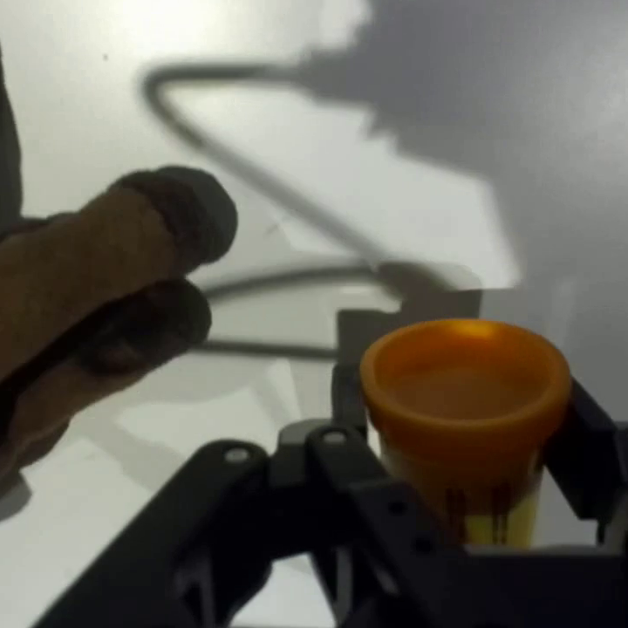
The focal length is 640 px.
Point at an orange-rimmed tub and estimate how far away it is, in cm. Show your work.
Pixel: (468, 453)
Opposite edges: (365, 399), (544, 450)
Apparent size = sqrt((544 - 365)**2 + (450 - 399)**2) = 186 px
Actual size ~ 4.1 cm
Depth = focal length * actual size / apparent size = 640 * 4.1 / 186 = 14.1 cm
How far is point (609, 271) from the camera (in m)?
0.206
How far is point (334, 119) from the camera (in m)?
0.188
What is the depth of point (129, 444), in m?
0.236
